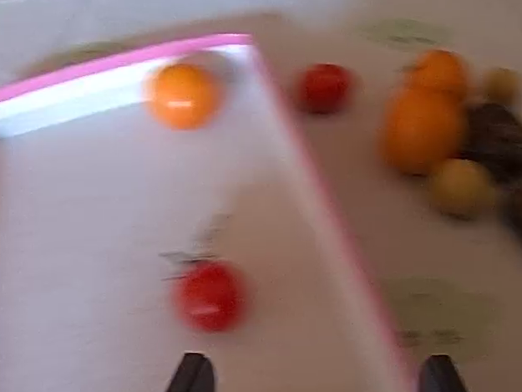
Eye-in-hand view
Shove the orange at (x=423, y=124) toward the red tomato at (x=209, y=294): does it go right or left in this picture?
left
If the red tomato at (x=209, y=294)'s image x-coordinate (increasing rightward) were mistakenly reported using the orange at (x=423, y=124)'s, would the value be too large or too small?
too large
